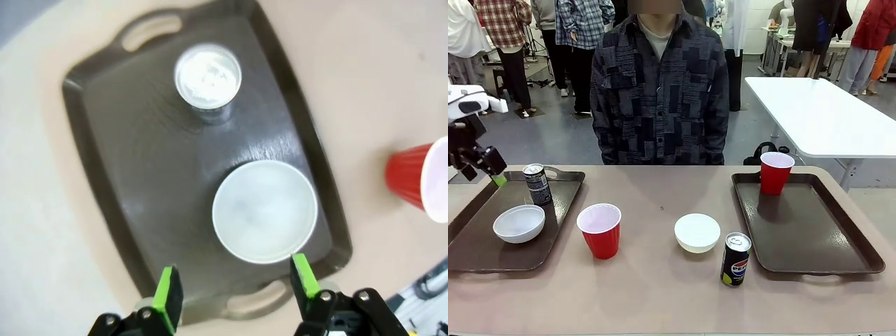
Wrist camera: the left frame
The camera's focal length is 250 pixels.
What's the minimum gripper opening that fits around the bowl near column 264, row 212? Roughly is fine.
~118 millimetres
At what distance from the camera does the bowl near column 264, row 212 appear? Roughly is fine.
~311 millimetres
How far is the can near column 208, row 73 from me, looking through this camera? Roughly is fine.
~186 millimetres
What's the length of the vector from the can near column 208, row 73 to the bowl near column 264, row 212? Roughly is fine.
~188 millimetres
